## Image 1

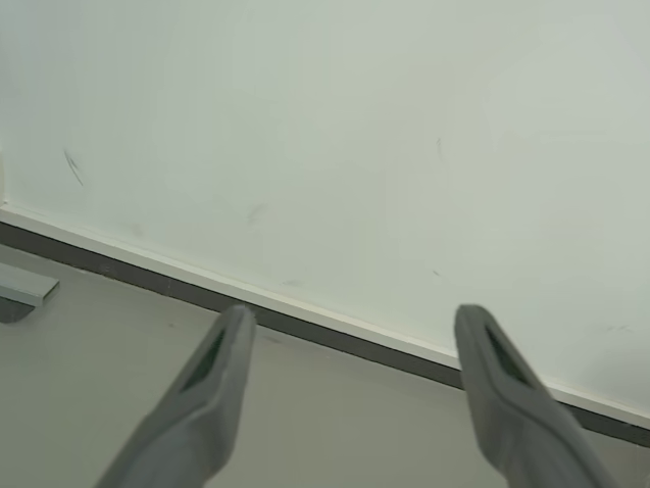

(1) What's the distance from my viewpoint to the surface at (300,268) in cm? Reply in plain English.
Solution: Along the camera's viewing axis, the surface at (300,268) is 76.8 centimetres out.
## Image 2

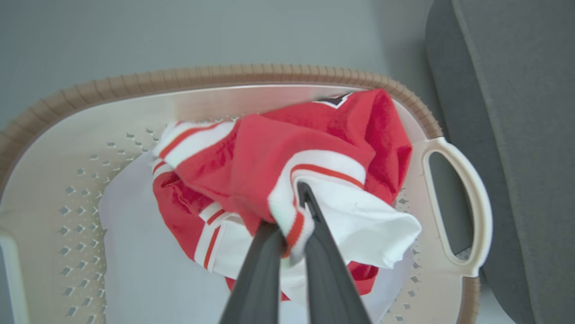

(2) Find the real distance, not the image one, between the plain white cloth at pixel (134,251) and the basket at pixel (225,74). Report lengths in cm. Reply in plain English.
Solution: Taking depth into account, the plain white cloth at pixel (134,251) and the basket at pixel (225,74) are 16.2 centimetres apart.
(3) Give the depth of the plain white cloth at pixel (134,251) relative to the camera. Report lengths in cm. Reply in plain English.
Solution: The plain white cloth at pixel (134,251) lies at roughly 18.0 centimetres from the camera.
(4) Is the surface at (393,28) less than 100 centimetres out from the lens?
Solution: yes
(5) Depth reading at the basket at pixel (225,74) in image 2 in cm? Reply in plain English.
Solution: The basket at pixel (225,74) in image 2 appears at a camera distance of 14.5 centimetres.
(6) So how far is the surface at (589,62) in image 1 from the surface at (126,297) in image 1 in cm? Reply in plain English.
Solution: The estimated distance from the surface at (126,297) in image 1 to the surface at (589,62) in image 1 is 71.9 centimetres.
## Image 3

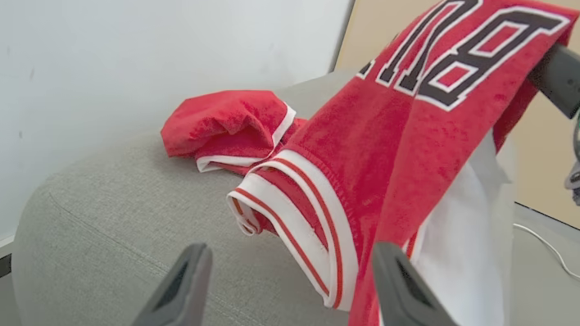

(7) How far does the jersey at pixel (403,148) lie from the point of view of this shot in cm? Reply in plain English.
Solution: The distance from the camera to the jersey at pixel (403,148) is 20.6 centimetres.
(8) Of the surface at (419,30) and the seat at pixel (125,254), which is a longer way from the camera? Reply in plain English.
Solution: Ranking the surface at (419,30) and the seat at pixel (125,254) by depth, the farther comes out as the seat at pixel (125,254).
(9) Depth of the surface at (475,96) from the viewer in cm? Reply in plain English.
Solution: The estimated depth of the surface at (475,96) from the camera is 19.6 centimetres.
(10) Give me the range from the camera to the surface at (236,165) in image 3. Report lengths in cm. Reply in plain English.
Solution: The surface at (236,165) in image 3 is at a depth of 47.7 centimetres.
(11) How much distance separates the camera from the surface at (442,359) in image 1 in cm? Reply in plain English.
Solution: The estimated depth of the surface at (442,359) in image 1 from the camera is 80.1 centimetres.
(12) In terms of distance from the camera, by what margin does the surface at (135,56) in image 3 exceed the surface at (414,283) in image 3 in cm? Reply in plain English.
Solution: Measured from the camera, the surface at (135,56) in image 3 sits behind the surface at (414,283) in image 3 by 71.3 centimetres.
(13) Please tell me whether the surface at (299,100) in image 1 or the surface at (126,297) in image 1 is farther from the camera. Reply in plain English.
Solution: Between the surface at (299,100) in image 1 and the surface at (126,297) in image 1, the greater distance from the camera belongs to the surface at (126,297) in image 1.
